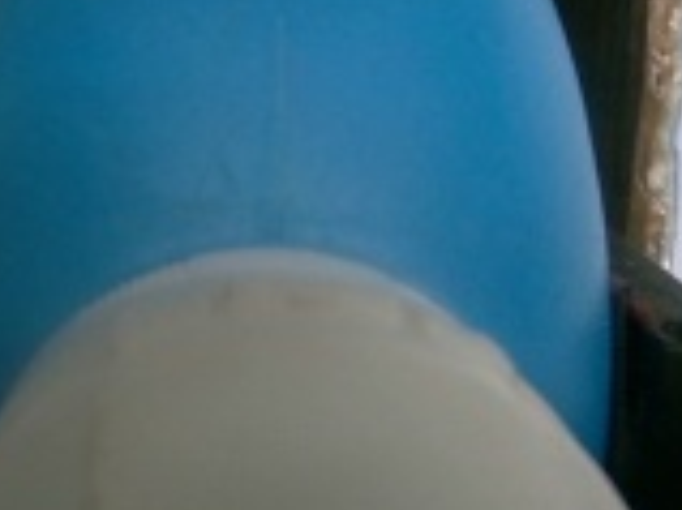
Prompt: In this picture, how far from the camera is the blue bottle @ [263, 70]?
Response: Maybe 67 mm.

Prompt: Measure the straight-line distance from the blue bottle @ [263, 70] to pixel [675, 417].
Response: Roughly 42 mm.

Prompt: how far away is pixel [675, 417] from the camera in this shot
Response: About 81 mm from the camera.

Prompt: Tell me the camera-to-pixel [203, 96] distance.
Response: It's roughly 66 mm from the lens.

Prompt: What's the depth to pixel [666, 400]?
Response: 80 mm.

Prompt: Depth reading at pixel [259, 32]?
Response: Roughly 68 mm.

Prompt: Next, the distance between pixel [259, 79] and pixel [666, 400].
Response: 40 mm

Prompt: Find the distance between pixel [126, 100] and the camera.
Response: 65 mm, roughly.

